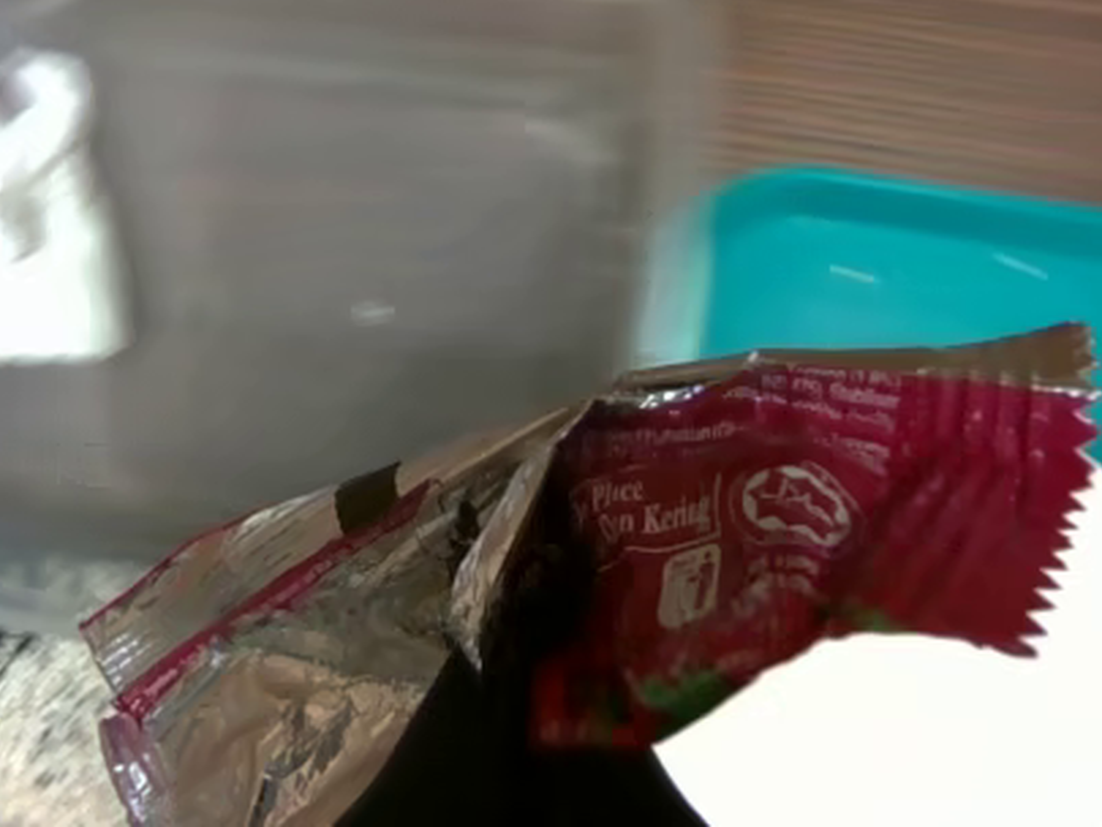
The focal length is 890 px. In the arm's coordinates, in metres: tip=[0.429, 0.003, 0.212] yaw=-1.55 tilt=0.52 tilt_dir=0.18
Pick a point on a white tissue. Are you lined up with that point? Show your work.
White tissue: at (1, 284)
Going straight down, the gripper lands at: (579, 472)
Offset right in the image ≈ -0.202 m
Offset up in the image ≈ 0.064 m
Image right, in the arm's axes = (cos(yaw), sin(yaw)) = (cos(-1.55), sin(-1.55)) = (0.021, -1.000)
Image up, in the arm's axes = (-sin(yaw), cos(yaw)) = (1.000, 0.021)
Move = offset right × image right + offset up × image up = -0.202 × (0.021, -1.000) + 0.064 × (1.000, 0.021) = (0.060, 0.203) m
Goal = tip + move = (0.429, 0.003) + (0.060, 0.203) = (0.489, 0.206) m
Length of the move = √(0.060² + 0.203²) = 0.212 m
Lined up (within 0.02 m)? 0.212 ≥ 0.02, so no
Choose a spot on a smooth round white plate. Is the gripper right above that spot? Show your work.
Smooth round white plate: at (902, 730)
Going straight down, the gripper lands at: (579, 472)
Offset right in the image ≈ 0.108 m
Offset up in the image ≈ -0.084 m
Image right, in the arm's axes = (cos(yaw), sin(yaw)) = (cos(-1.55), sin(-1.55)) = (0.021, -1.000)
Image up, in the arm's axes = (-sin(yaw), cos(yaw)) = (1.000, 0.021)
Move = offset right × image right + offset up × image up = 0.108 × (0.021, -1.000) + (-0.084) × (1.000, 0.021) = (-0.082, -0.110) m
Goal = tip + move = (0.429, 0.003) + (-0.082, -0.110) = (0.347, -0.107) m
Length of the move = √((-0.082)² + (-0.110)²) = 0.137 m
Lined up (within 0.02 m)? 0.137 ≥ 0.02, so no
